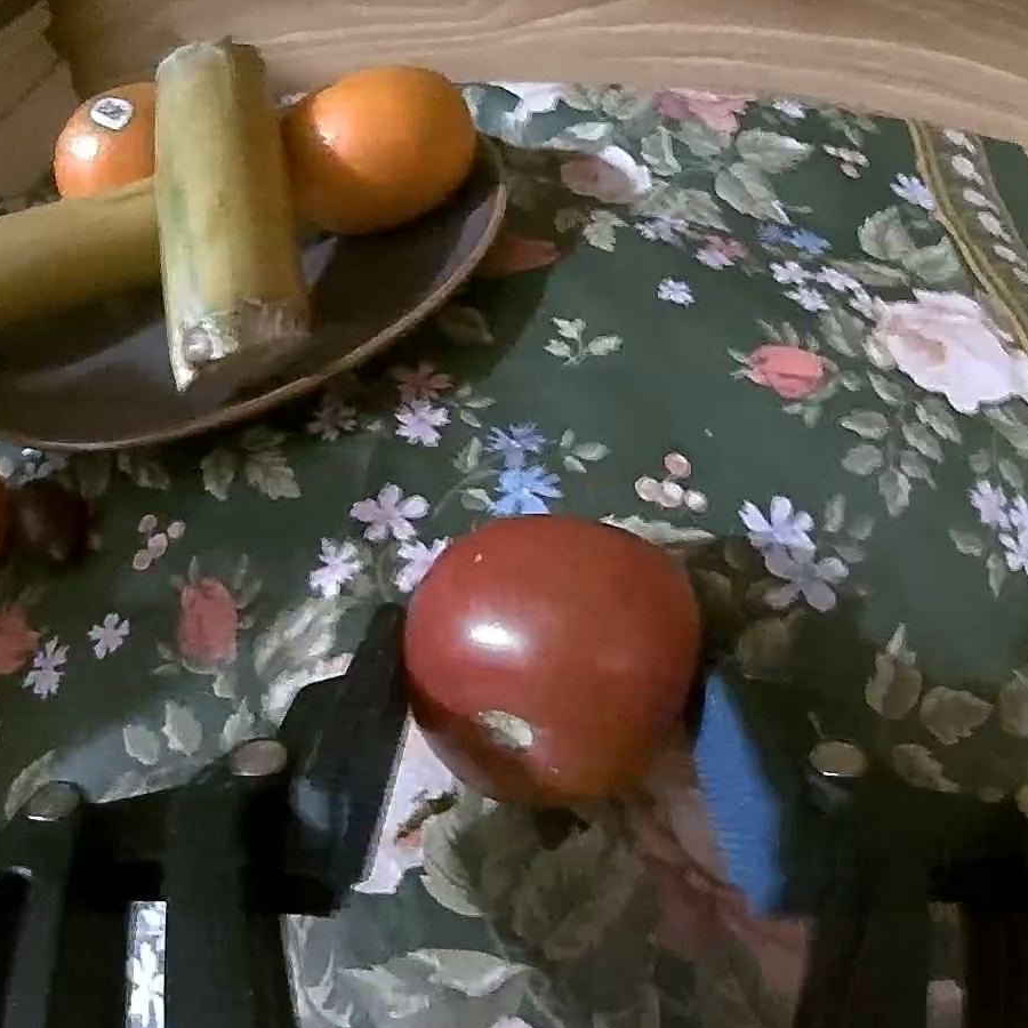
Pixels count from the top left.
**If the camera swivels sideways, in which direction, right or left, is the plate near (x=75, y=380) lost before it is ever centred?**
right

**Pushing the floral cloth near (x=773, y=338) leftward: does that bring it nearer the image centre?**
yes

